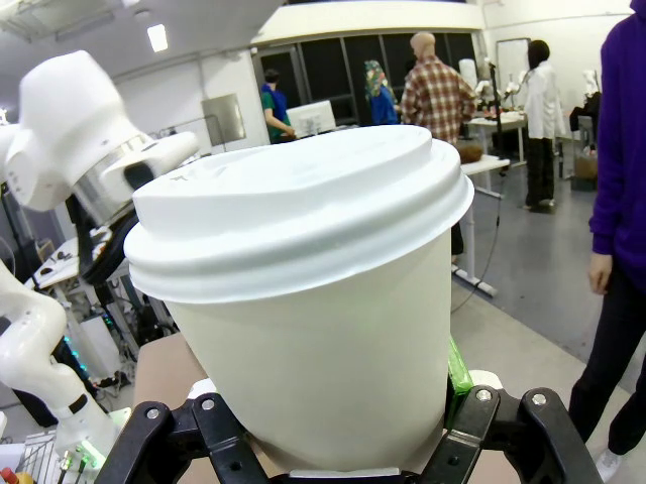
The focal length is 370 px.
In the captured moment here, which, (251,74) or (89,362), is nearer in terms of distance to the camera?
(89,362)

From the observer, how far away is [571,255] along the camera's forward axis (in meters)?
2.384

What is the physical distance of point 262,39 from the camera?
17.900 feet

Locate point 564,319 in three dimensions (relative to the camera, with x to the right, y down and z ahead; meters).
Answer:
(1.416, 0.398, 1.814)

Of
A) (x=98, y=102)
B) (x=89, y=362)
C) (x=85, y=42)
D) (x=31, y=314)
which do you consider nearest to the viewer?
(x=98, y=102)

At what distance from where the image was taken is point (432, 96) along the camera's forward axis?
88.62 inches

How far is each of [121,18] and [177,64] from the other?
3001 mm

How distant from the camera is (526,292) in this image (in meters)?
2.147

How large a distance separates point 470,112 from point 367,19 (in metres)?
4.582

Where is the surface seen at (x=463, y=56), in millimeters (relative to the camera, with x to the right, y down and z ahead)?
(2821, -3895, 6311)

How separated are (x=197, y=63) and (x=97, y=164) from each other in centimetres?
630.4

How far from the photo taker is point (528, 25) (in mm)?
4925

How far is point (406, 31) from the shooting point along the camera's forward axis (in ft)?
19.737

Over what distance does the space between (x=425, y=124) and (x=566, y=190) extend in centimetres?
247.9

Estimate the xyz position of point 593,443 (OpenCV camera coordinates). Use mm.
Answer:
(1115, 793, 1074)

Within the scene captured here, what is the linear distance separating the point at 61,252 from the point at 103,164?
8.843 ft

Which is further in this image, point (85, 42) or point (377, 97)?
point (377, 97)

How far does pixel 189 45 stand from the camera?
461.6 cm

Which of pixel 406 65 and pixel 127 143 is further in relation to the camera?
pixel 406 65

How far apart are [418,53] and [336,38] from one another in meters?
4.379

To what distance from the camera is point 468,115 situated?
2.456 m

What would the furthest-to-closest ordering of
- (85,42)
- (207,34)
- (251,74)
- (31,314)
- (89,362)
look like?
(251,74), (207,34), (85,42), (89,362), (31,314)

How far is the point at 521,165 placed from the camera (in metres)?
4.610
